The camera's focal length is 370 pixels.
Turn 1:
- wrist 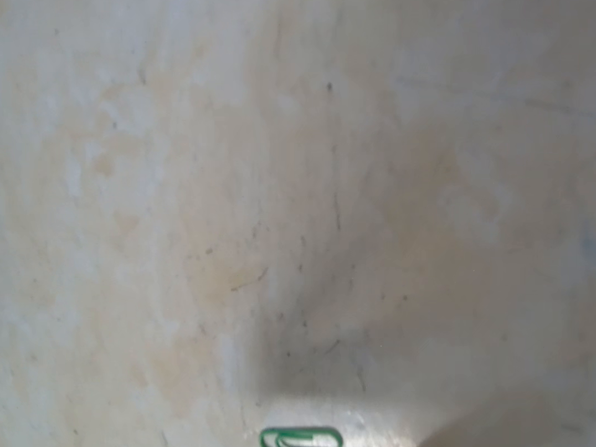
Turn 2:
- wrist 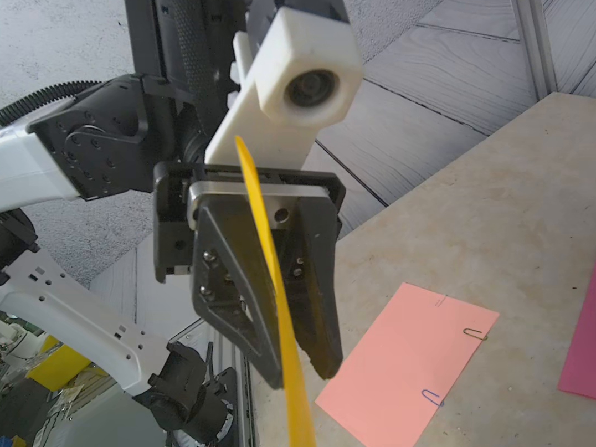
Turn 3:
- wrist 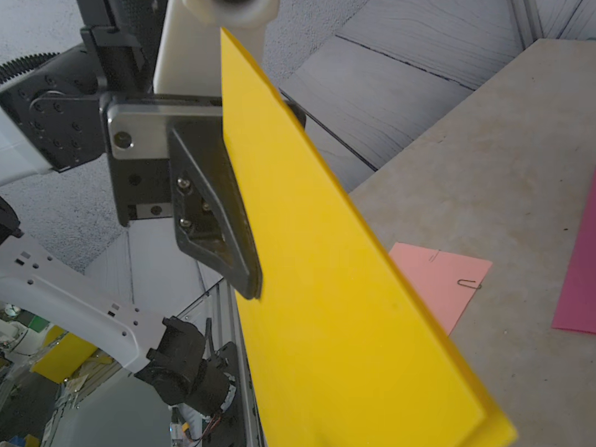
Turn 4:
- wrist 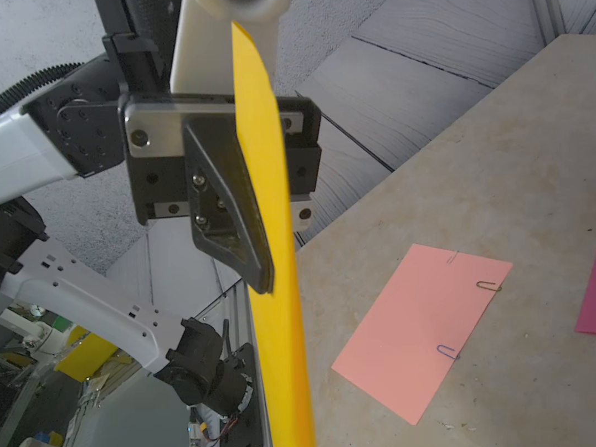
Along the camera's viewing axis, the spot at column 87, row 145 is 0.281 m out.
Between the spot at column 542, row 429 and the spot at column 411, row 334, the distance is 0.161 m.
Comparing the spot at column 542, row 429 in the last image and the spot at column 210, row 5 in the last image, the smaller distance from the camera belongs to the spot at column 210, row 5 in the last image.
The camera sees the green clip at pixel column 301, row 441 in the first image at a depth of 0.101 m.
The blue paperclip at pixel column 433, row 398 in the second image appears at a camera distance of 0.383 m.
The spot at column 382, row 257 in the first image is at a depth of 0.085 m.
